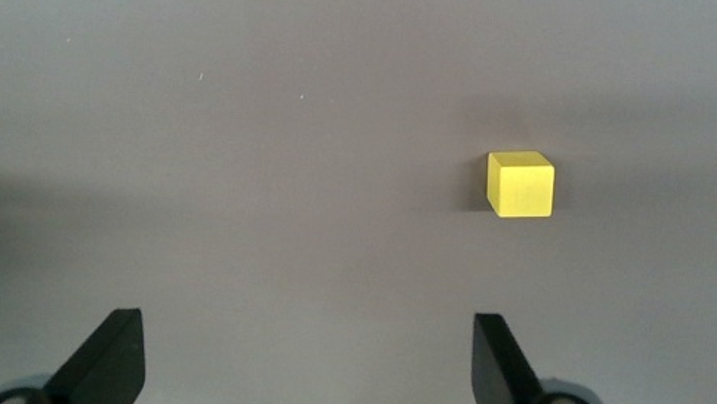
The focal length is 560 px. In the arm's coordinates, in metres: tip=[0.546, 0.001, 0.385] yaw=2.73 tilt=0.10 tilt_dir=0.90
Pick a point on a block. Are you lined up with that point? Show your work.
Block: at (518, 179)
Where the gripper would land: (345, 100)
Gap right in the image: about 0.159 m
Gap up in the image: about -0.066 m
Image right, in the arm's axes = (cos(yaw), sin(yaw)) = (cos(2.73), sin(2.73)) = (-0.916, 0.400)
Image up, in the arm's axes = (-sin(yaw), cos(yaw)) = (-0.400, -0.916)
Move = gap right * image right + gap up * image up = 0.159 * (-0.916, 0.400) + (-0.066) * (-0.400, -0.916) = (-0.119, 0.124) m
Goal = tip + move = (0.546, 0.001) + (-0.119, 0.124) = (0.427, 0.125) m
Distance to move = sqrt((-0.119)^2 + 0.124^2) = 0.172 m
Lined up (within 0.02 m)? 0.172 >= 0.02, so no
